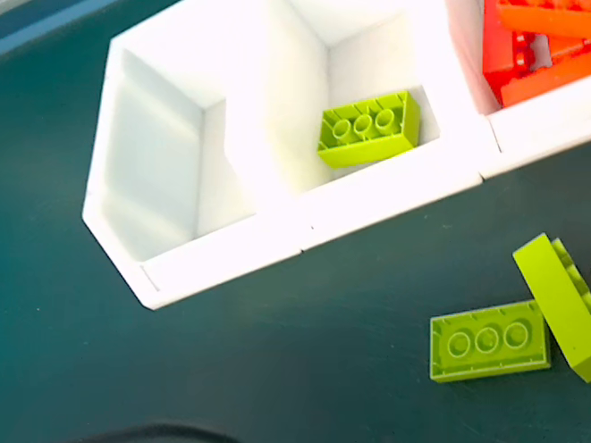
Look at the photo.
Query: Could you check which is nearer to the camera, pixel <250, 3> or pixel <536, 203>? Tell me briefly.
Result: Pretty sure it's pixel <536, 203>.
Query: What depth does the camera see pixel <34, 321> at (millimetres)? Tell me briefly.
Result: It's about 564 millimetres away.
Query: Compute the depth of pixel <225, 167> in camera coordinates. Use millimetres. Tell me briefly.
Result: Roughly 495 millimetres from the viewpoint.
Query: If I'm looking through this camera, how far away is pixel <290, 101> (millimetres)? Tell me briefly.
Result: It's roughly 428 millimetres from the lens.
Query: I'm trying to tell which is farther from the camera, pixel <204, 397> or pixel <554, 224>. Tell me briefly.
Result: I think pixel <204, 397>.
